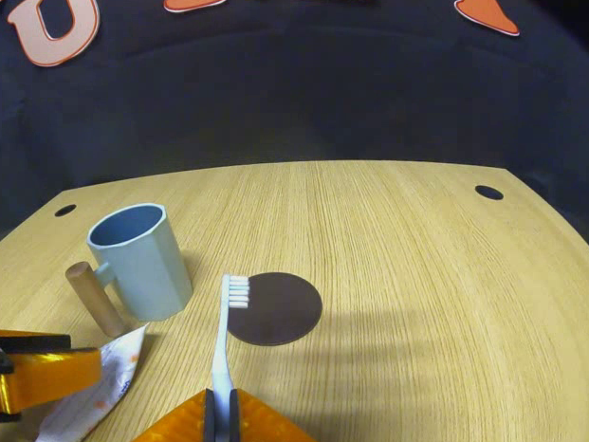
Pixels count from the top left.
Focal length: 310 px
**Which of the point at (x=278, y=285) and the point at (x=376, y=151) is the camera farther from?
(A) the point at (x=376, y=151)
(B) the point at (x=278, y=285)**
A

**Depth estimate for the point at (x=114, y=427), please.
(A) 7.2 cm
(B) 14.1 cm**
B

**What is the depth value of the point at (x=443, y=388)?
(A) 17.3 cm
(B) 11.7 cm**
A

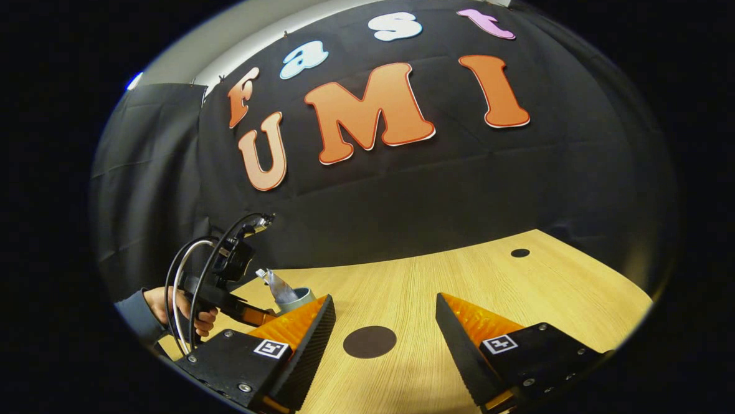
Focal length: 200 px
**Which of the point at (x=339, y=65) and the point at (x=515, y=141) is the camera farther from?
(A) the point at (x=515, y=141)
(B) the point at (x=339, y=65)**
B

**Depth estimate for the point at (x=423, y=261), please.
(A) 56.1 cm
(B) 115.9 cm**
A

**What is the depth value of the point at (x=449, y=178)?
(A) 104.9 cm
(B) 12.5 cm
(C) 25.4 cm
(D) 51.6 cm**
D

